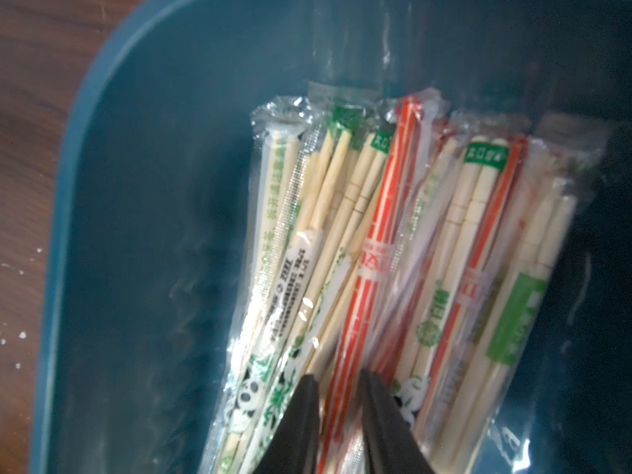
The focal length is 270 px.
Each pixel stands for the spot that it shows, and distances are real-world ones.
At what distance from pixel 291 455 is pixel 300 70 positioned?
10.2cm

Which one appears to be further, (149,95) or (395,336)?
(395,336)

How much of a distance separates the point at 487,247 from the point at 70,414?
12.9 cm

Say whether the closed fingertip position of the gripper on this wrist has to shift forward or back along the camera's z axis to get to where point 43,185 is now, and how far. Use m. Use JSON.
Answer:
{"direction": "forward", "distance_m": 0.078}

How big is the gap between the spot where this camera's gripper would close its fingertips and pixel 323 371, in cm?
0.9

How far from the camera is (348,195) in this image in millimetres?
97

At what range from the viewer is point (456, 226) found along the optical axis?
90 mm

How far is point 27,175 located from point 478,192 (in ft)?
0.835

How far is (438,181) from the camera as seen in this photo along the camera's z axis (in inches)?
3.56

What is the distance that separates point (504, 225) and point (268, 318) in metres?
0.090

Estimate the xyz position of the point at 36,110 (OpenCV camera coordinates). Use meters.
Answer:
(-0.176, -0.074, 0.174)

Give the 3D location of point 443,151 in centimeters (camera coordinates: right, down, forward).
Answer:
(4.4, -2.7, 8.9)

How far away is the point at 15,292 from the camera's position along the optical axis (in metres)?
0.174

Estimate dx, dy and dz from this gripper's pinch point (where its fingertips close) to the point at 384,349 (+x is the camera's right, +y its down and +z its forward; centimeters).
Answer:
(1.6, -1.4, 0.0)

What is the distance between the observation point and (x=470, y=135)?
8.9cm

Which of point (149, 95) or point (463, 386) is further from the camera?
point (463, 386)

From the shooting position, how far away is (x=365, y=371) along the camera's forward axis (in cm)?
9.1

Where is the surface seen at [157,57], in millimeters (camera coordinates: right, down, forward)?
(-39, -41, 67)

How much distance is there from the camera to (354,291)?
0.311 ft

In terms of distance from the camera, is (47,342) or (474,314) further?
(474,314)

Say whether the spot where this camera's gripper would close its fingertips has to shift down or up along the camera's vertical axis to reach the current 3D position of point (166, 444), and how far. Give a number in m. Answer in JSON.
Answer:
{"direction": "down", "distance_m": 0.023}

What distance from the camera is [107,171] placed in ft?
0.233

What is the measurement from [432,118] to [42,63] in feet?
0.775

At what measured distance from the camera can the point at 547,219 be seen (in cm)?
8.4

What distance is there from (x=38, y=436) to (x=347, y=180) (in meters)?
0.107
